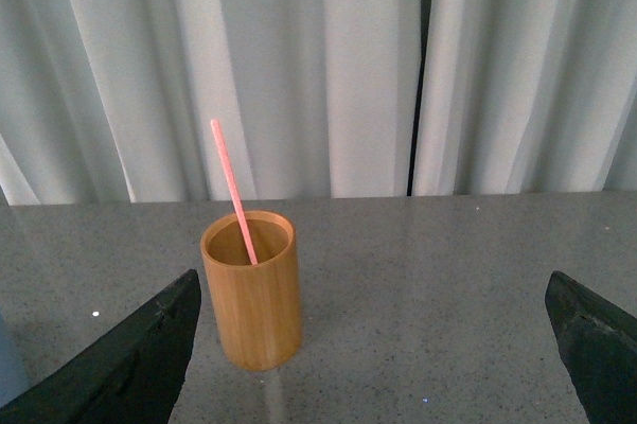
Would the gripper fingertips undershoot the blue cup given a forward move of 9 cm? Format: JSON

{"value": true}

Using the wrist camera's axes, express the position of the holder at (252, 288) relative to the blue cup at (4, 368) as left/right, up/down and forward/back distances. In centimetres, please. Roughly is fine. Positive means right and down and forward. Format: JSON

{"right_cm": 20, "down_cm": -6, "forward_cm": 0}

